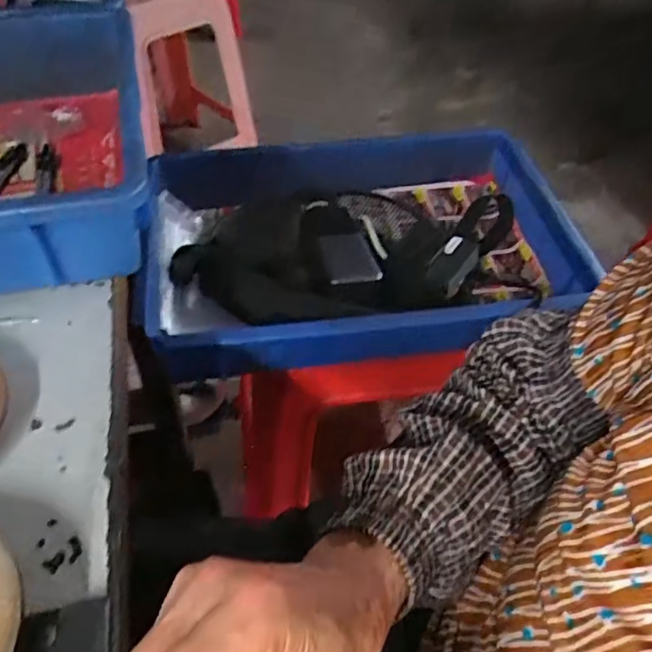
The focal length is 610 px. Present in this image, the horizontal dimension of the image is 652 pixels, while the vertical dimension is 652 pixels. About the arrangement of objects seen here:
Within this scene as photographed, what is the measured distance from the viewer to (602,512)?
243mm

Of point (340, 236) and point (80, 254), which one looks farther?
point (340, 236)

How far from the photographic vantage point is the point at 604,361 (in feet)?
0.97

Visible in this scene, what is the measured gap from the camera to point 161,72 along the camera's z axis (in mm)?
1939

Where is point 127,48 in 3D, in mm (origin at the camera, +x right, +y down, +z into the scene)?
(-172, -240, 526)

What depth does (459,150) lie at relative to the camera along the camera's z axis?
2.431 ft

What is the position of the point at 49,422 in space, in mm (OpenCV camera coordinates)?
(-154, 54, 339)

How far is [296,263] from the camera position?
25.68 inches

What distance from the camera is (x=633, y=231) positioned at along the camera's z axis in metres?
1.49

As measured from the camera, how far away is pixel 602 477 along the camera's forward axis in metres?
0.26

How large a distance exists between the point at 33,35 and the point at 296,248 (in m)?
0.30

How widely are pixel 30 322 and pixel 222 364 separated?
18.3cm

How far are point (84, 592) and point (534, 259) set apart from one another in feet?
1.79

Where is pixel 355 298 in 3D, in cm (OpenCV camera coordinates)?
(2.7, -2.6, 56.4)

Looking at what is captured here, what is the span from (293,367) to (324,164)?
280 millimetres

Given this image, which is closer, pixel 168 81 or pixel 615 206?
pixel 615 206

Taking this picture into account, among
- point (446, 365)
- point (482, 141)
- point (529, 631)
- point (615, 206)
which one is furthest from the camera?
point (615, 206)

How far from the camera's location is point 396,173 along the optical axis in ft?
2.53

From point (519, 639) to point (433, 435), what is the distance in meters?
0.10

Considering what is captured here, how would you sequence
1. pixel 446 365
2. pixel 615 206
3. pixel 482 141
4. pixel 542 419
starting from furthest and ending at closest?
pixel 615 206
pixel 482 141
pixel 446 365
pixel 542 419

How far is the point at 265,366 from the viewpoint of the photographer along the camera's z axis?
0.56m

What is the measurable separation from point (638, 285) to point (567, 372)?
0.204 feet

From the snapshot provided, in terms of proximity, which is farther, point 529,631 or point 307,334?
point 307,334
